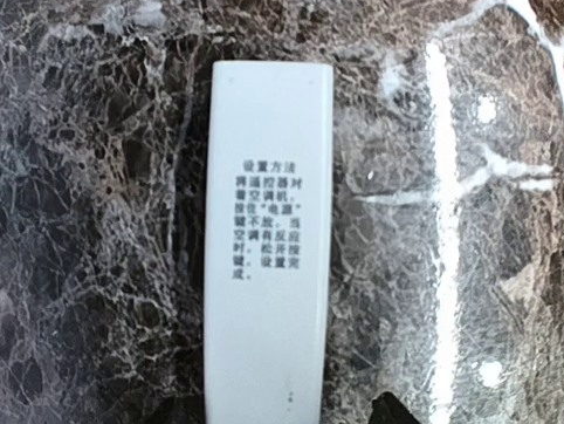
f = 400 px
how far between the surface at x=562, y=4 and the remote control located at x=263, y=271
152 millimetres
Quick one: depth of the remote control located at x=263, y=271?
88 millimetres
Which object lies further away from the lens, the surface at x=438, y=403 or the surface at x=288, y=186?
The surface at x=438, y=403
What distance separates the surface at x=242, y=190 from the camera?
88 millimetres
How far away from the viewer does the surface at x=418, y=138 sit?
116 millimetres
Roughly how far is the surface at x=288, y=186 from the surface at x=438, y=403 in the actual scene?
89 millimetres
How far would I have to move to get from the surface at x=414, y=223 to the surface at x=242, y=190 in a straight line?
56 millimetres
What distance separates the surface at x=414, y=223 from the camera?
116 millimetres
